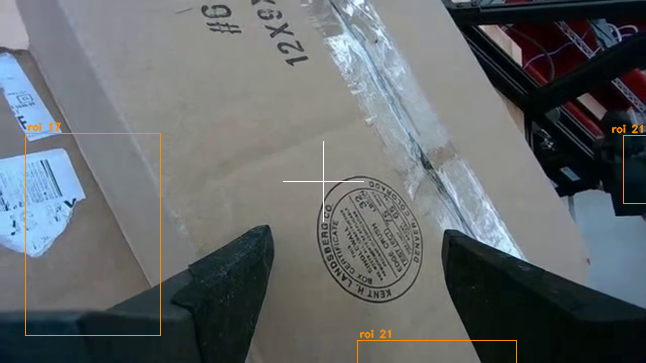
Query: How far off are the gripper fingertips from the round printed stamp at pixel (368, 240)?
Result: About 1.1 inches.
